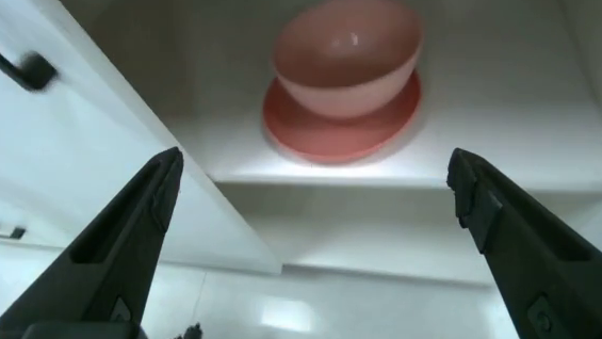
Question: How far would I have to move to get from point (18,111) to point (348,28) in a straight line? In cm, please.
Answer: The actual distance between point (18,111) and point (348,28) is close to 31.9 cm.

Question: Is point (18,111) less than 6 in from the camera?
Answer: No.

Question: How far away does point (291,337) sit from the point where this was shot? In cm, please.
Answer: From the viewpoint of this photo, point (291,337) is 65.1 cm away.

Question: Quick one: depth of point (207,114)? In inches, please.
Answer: The camera sees point (207,114) at a depth of 16.6 in.

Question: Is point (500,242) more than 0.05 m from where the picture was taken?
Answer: Yes.

